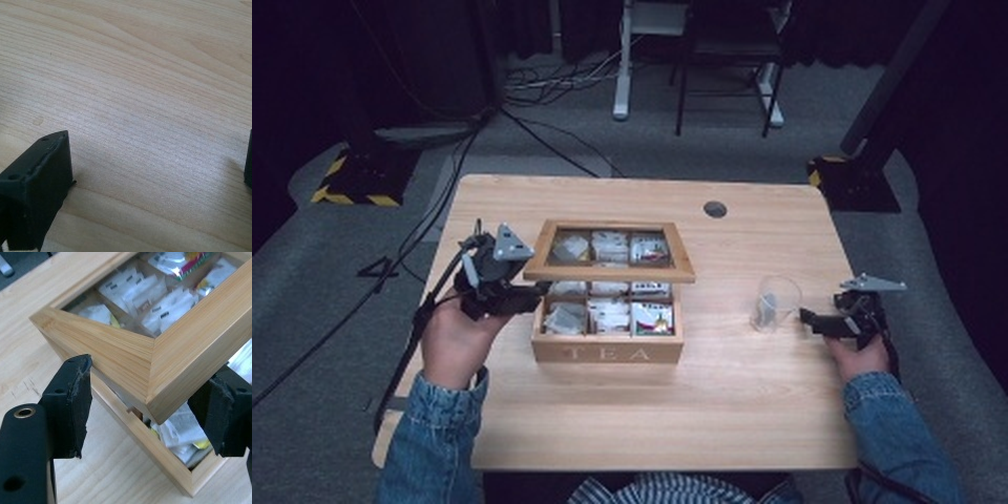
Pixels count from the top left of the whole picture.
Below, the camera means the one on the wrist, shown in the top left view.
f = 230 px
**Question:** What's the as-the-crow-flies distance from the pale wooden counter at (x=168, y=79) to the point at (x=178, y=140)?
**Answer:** 3.8 centimeters

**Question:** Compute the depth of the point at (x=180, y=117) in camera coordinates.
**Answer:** Around 11.5 centimeters.

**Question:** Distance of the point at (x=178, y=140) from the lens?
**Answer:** About 10.9 centimeters.

